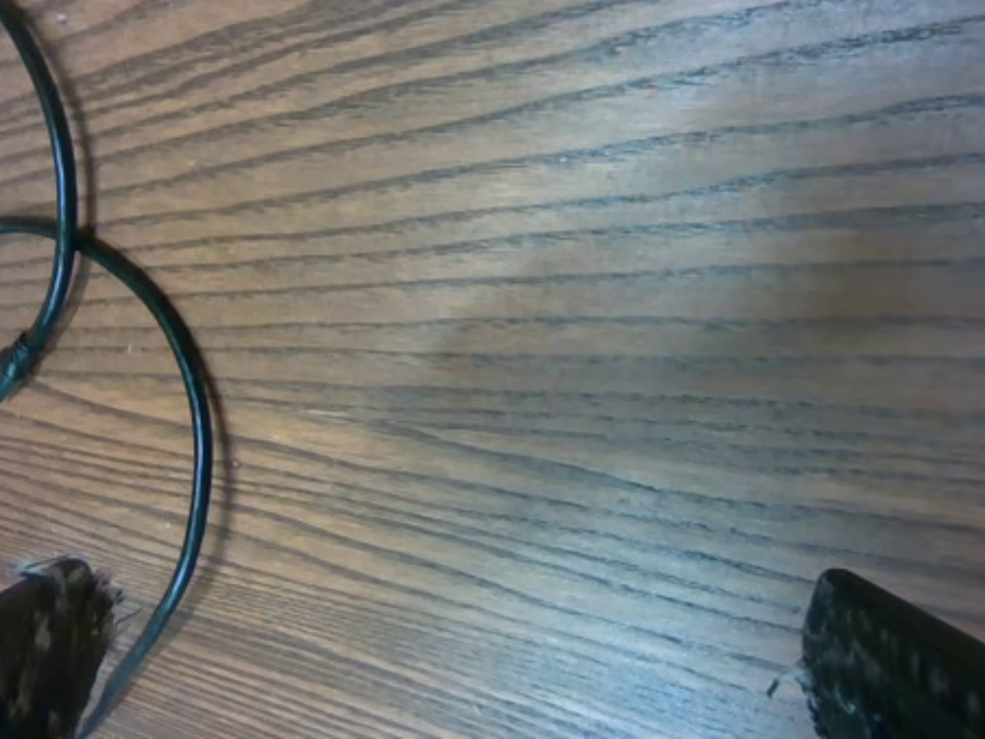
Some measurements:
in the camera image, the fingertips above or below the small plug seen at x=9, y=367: below
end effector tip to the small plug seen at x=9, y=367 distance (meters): 0.194
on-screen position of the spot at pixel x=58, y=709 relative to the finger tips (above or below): below
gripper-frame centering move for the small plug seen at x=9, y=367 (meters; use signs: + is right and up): [-0.145, -0.028]
